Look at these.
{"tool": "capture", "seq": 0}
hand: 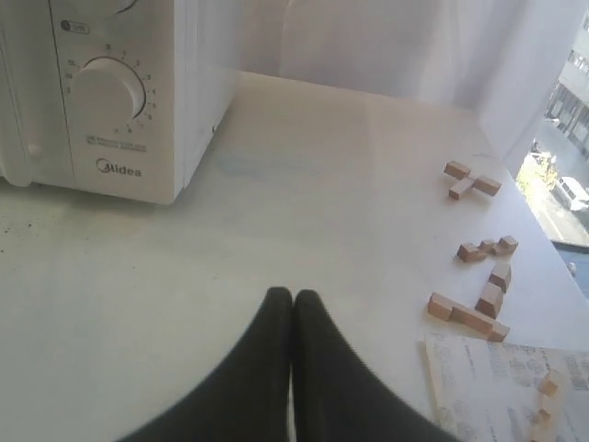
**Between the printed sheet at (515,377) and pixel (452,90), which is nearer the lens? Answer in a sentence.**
Comparing pixel (452,90) and the printed sheet at (515,377), the smaller distance from the camera belongs to the printed sheet at (515,377).

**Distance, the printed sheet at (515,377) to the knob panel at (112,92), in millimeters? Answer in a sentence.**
From the printed sheet at (515,377) to the knob panel at (112,92) it is 330 mm.

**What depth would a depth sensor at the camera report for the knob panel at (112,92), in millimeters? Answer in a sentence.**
The knob panel at (112,92) is at a depth of 315 mm.

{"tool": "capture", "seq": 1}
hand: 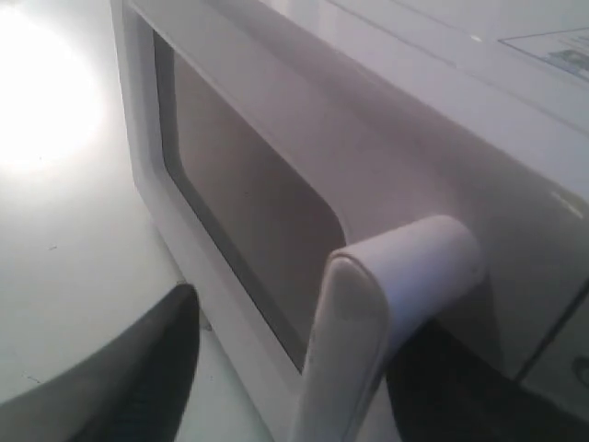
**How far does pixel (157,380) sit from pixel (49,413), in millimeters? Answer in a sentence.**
In the real scene, pixel (49,413) and pixel (157,380) are separated by 25 mm, point to point.

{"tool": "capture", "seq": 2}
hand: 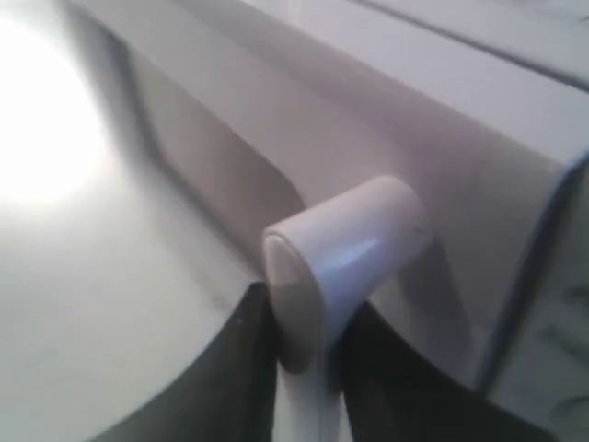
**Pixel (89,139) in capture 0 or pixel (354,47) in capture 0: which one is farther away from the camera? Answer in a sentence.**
Comparing pixel (89,139) in capture 0 with pixel (354,47) in capture 0, the object at greater depth is pixel (354,47) in capture 0.

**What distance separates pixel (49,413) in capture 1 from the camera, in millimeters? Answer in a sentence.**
The distance between the lens and pixel (49,413) in capture 1 is 61 mm.

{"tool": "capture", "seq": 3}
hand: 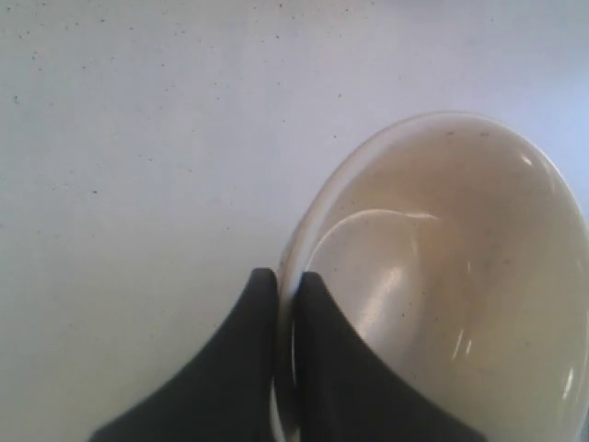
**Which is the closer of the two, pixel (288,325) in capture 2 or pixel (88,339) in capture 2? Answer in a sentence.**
Comparing how far pixel (288,325) in capture 2 and pixel (88,339) in capture 2 are from the camera, the nearer is pixel (288,325) in capture 2.

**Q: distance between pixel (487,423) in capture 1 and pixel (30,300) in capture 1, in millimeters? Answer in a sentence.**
The estimated distance from pixel (30,300) in capture 1 to pixel (487,423) in capture 1 is 352 mm.

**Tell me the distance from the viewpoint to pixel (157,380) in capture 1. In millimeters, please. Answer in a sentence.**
Measured from the camera, pixel (157,380) in capture 1 is 85 mm away.

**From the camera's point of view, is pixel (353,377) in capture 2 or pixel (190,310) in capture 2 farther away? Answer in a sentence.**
For pixel (190,310) in capture 2 versus pixel (353,377) in capture 2, the deeper object is pixel (190,310) in capture 2.

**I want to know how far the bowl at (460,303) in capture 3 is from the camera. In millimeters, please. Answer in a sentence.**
The range from the camera to the bowl at (460,303) in capture 3 is 170 mm.

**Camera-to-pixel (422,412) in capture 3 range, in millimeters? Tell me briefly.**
Pixel (422,412) in capture 3 is at a depth of 67 mm.

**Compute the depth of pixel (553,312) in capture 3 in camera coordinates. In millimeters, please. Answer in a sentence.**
Along the camera's viewing axis, pixel (553,312) in capture 3 is 158 mm out.

